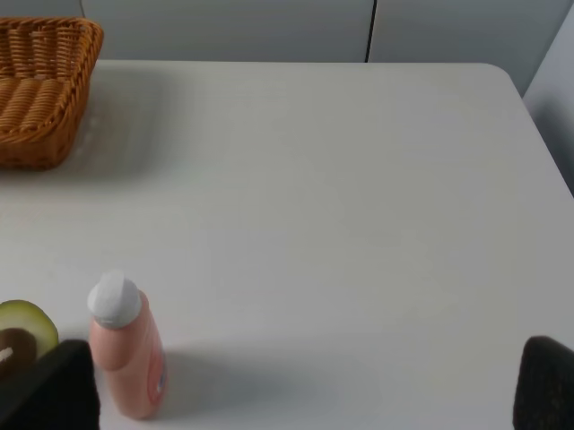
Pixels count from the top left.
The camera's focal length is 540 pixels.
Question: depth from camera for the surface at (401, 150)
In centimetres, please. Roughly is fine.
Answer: 55 centimeters

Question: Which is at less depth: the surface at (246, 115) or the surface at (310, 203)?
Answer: the surface at (310, 203)

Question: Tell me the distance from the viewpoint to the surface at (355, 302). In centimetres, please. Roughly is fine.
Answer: 43 centimeters

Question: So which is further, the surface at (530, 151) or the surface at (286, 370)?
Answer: the surface at (530, 151)

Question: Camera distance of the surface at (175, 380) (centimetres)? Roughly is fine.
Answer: 38 centimeters

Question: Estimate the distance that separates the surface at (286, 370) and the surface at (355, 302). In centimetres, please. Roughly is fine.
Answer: 8 centimeters

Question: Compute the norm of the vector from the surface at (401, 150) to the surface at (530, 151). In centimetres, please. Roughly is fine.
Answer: 13 centimeters

